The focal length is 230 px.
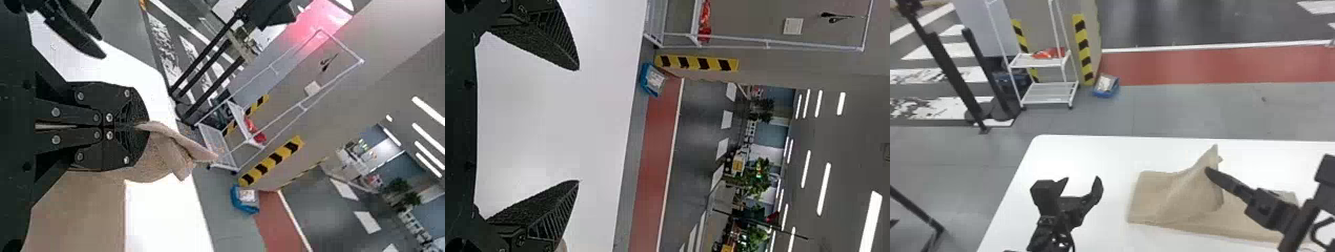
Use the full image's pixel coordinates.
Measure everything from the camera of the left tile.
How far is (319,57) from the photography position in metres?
2.228

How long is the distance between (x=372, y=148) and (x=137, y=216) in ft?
44.589

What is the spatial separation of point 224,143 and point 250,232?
992 millimetres

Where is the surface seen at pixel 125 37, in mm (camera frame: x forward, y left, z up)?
(2777, 1233, 1076)

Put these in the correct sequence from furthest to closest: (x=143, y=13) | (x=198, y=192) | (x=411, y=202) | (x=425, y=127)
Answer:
(x=411, y=202), (x=425, y=127), (x=143, y=13), (x=198, y=192)

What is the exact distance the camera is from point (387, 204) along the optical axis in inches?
474.06

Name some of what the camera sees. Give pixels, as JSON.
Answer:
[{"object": "towel", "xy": [168, 150]}]

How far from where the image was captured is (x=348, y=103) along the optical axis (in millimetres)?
1934

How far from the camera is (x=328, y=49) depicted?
2191 millimetres

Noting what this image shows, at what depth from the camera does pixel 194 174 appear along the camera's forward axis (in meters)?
1.987

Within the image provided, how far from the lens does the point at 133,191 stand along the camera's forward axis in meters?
0.446

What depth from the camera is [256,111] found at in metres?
2.562

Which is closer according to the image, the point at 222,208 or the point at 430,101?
the point at 222,208

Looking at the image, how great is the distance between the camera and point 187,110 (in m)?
2.526

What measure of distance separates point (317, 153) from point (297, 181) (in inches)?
66.73

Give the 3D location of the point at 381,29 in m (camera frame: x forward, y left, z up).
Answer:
(1.916, -1.320, 0.817)

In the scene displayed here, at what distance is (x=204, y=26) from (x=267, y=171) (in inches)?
250.92

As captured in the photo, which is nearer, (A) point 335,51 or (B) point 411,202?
(A) point 335,51
